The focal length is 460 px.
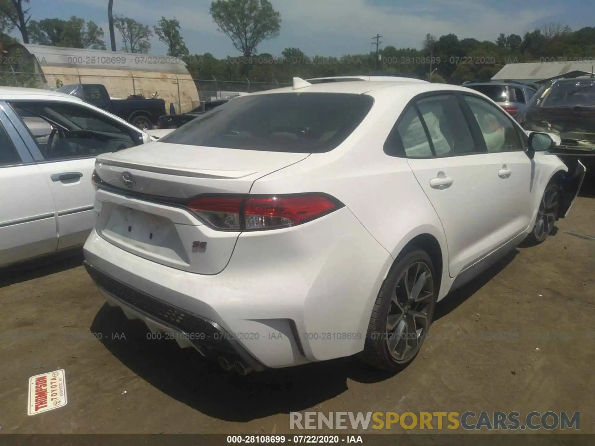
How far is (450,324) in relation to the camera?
3.30 meters

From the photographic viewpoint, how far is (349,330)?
7.31ft

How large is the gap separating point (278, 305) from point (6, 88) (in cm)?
365

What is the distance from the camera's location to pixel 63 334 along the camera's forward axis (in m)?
3.17

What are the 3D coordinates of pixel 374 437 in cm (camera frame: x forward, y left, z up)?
(226, -38, -105)

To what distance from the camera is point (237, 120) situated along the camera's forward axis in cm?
290

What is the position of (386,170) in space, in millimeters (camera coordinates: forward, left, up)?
(2451, -472, 278)

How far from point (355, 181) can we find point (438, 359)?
4.47 ft

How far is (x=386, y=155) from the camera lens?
251cm

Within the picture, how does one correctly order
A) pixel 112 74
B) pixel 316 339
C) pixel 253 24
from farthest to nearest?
1. pixel 253 24
2. pixel 112 74
3. pixel 316 339

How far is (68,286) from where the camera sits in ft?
12.9

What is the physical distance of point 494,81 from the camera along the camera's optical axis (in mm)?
12703

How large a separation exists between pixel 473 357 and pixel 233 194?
1.91 metres

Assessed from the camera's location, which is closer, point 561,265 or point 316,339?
point 316,339

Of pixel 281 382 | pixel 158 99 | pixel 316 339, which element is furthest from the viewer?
pixel 158 99

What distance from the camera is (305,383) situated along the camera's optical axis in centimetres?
264

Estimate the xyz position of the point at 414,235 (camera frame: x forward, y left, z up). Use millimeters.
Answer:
(2492, -630, -69)

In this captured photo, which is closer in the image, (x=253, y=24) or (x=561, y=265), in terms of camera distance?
(x=561, y=265)

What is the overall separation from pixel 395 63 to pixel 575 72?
1778cm

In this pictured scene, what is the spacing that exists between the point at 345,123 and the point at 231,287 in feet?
3.64

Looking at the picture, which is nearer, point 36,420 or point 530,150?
point 36,420

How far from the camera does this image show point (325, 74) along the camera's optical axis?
4091 centimetres

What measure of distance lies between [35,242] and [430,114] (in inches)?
127
